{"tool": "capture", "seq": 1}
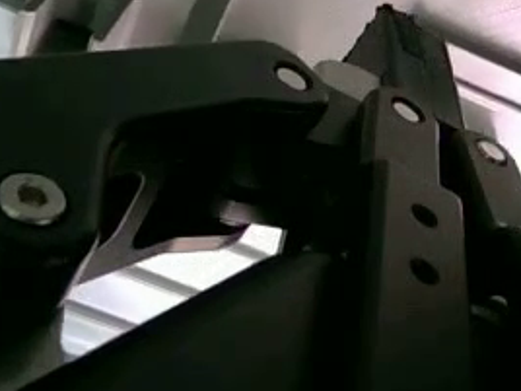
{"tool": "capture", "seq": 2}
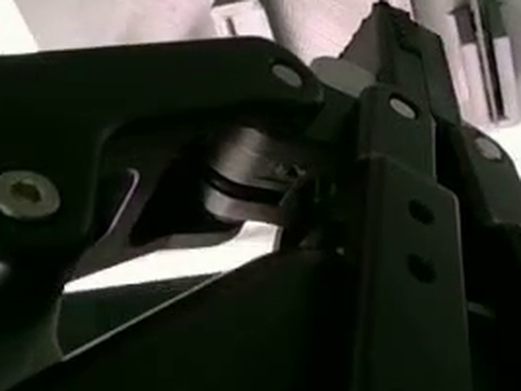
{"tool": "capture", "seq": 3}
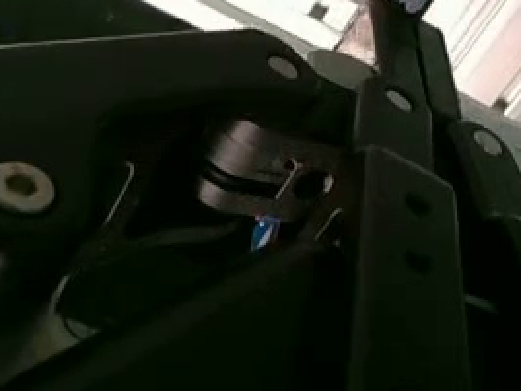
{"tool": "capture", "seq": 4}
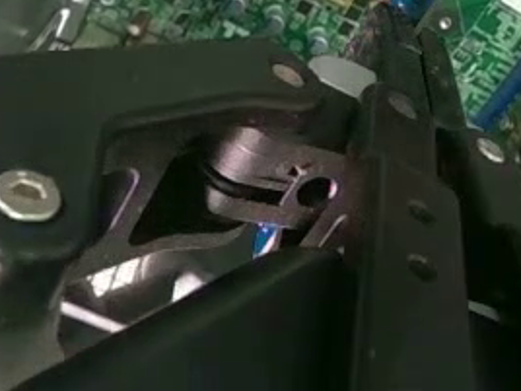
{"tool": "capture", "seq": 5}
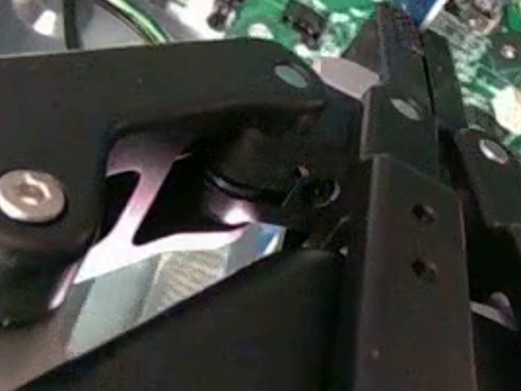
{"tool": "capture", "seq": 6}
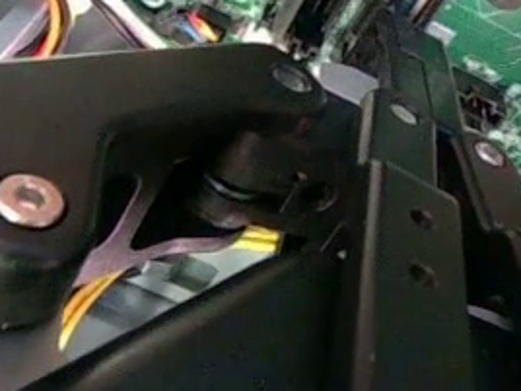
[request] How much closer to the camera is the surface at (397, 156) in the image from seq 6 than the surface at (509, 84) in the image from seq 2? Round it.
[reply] 13cm
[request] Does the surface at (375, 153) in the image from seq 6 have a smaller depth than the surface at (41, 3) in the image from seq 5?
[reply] Yes
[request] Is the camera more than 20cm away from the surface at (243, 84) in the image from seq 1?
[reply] No
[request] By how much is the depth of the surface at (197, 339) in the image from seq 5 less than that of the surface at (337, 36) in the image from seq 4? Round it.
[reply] 22cm
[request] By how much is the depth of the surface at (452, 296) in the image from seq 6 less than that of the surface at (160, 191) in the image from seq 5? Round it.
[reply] 3cm
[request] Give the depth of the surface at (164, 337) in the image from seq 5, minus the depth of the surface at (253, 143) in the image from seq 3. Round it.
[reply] -4cm
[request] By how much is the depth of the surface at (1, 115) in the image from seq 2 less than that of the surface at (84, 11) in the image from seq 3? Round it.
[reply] 122cm
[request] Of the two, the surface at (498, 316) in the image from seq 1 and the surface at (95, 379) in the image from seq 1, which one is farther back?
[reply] The surface at (498, 316) in the image from seq 1
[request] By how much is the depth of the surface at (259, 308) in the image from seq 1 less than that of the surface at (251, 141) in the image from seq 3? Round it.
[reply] 3cm
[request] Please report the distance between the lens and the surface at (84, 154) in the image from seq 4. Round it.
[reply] About 8cm
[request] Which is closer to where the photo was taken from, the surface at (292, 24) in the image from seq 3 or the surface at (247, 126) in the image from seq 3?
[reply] The surface at (247, 126) in the image from seq 3
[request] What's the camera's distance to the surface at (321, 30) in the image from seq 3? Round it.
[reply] About 41cm
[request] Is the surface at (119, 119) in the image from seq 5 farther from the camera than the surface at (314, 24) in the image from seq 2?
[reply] No
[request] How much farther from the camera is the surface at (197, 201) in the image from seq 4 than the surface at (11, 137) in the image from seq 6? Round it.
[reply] 3cm
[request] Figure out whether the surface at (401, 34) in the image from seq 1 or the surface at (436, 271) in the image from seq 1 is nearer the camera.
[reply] The surface at (436, 271) in the image from seq 1
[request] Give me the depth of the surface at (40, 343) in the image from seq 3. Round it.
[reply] About 8cm
